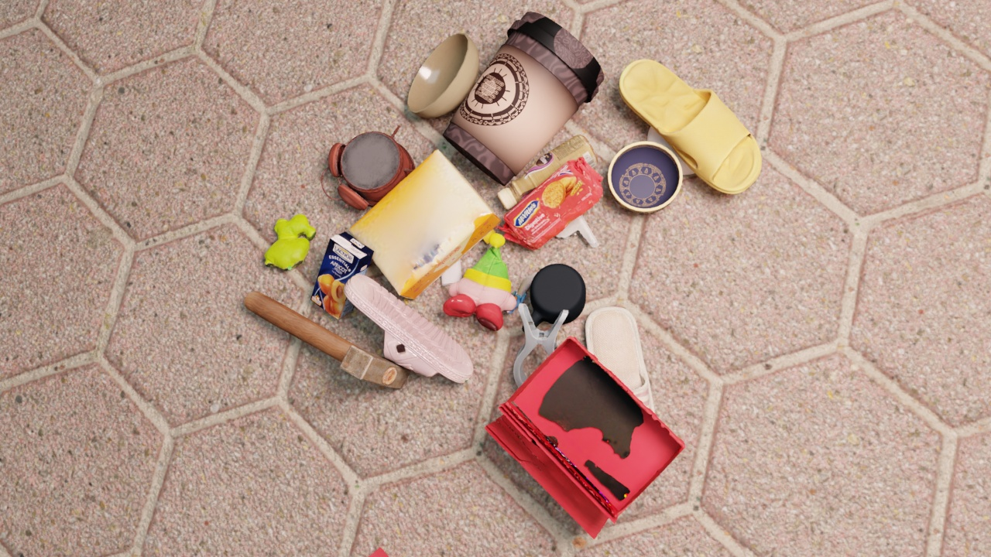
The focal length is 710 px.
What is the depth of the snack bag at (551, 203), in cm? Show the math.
Endpoints: (509, 240), (595, 170)
Real size ≈ 17.1 cm
Size in the image = √((595 − 509)² + (240 − 170)²) = 111 px
Depth = focal length × real size ÷ size in the image = 710 × 17.1 ÷ 111 = 109.4 cm
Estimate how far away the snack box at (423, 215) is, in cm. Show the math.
Endpoints: (376, 266), (470, 183)
Real size ≈ 19.8 cm
Size in the image = √((470 − 376)² + (266 − 183)²) = 125 px
Depth = focal length × real size ÷ size in the image = 710 × 19.8 ÷ 125 = 112.5 cm
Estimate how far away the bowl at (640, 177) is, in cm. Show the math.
Endpoints: (606, 177), (683, 177)
Real size ≈ 12.0 cm
Size in the image = 683 − 606 = 77 px
Depth = focal length × real size ÷ size in the image = 710 × 12.0 ÷ 77 = 110.6 cm
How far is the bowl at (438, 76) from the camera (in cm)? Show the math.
Endpoints: (470, 38), (413, 113)
Real size ≈ 15.5 cm
Size in the image = √((470 − 413)² + (113 − 38)²) = 94 px
Depth = focal length × real size ÷ size in the image = 710 × 15.5 ÷ 94 = 117.1 cm
